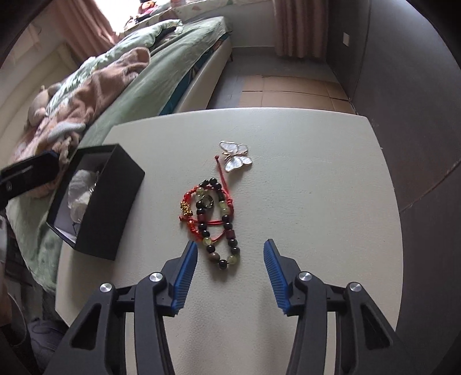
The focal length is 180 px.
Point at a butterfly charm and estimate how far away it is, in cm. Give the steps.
Position in the image: (236, 153)
Edge pixels: (225, 156), (247, 151)
Span in the image = √((247 - 225)² + (156 - 151)²) = 23 px
Actual span ≈ 2.4 cm
Depth = focal length · actual span / span in the image = 180 · 2.4 / 23 = 18.8 cm
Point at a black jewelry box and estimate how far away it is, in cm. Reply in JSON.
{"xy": [96, 236], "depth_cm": 13.5}
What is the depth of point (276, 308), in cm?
11.8
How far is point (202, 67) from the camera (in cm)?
67.8
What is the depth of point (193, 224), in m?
0.160
